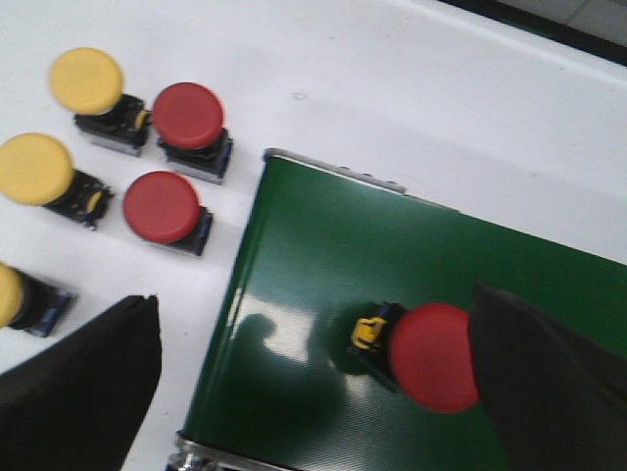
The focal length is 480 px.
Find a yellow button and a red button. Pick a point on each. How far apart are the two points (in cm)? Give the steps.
Yellow button: pixel (85, 76), depth ≈ 25.4 cm
Red button: pixel (188, 113), depth ≈ 25.6 cm
Difference across the image ≈ 5.6 cm
Depth difference = 25.6 - 25.4 = 0.2 cm
Straight-line distance = sqrt(difference across the image^2 + depth difference^2) = sqrt(5.6^2 + 0.2^2) = 5.6 cm
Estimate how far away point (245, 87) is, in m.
0.345
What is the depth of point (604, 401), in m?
0.067
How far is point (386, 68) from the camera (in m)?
0.363
